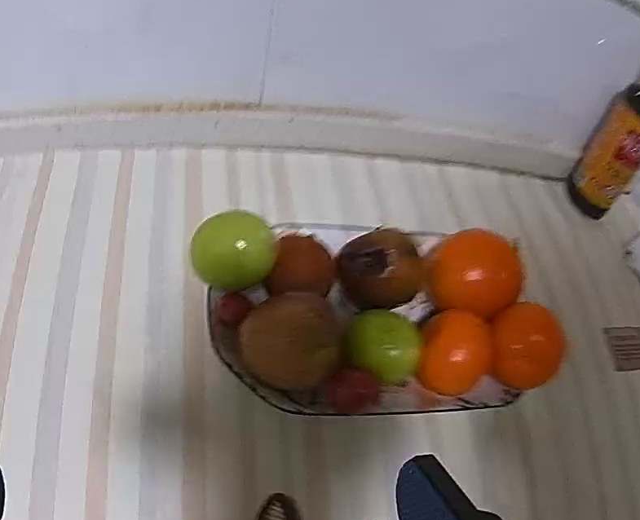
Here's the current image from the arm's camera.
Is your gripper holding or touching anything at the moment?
No, the gripper isn't holding or touching anything.

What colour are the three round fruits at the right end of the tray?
They are bright orange.

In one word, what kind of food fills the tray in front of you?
Fruit

Guess how far the green apple at (231, 248) is from the lens. (in inches) A rough figure will do.
12 inches.

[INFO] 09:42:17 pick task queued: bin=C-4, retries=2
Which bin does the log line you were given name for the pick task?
The log line names bin C-4.

